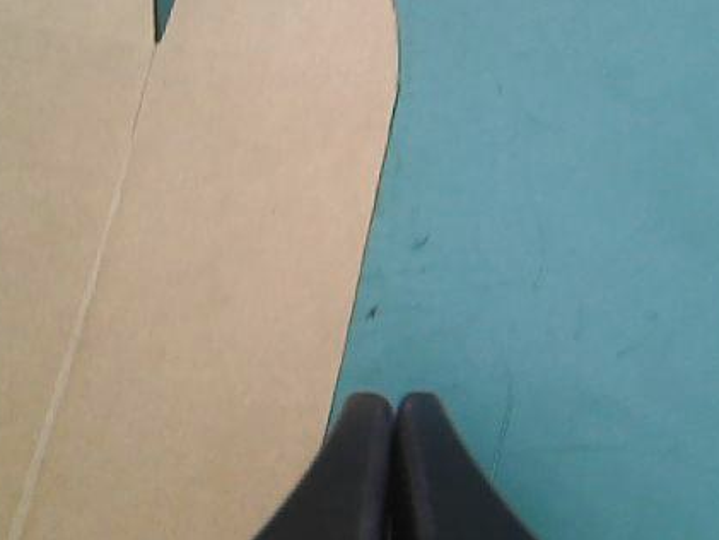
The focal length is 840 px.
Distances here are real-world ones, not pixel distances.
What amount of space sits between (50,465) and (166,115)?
14.0 centimetres

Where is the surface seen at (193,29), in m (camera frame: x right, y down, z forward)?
(-0.069, -0.100, 0.351)

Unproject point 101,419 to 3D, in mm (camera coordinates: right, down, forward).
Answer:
(-94, 54, 315)

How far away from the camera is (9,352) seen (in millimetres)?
324

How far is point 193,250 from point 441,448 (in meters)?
0.240

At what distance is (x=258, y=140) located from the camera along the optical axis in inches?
13.24

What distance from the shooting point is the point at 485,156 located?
32.7 centimetres

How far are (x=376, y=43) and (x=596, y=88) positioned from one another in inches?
3.56

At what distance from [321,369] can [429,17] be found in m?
0.150

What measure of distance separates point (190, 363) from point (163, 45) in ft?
0.438

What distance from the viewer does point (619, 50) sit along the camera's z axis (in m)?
0.333

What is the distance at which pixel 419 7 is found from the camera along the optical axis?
34.5 cm

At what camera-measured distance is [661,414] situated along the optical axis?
0.299 m

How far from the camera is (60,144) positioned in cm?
34.3

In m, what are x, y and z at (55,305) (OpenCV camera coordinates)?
(-0.116, 0.013, 0.327)

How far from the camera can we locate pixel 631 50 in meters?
0.332

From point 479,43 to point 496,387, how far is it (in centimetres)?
13.8

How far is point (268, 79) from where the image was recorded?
0.343m
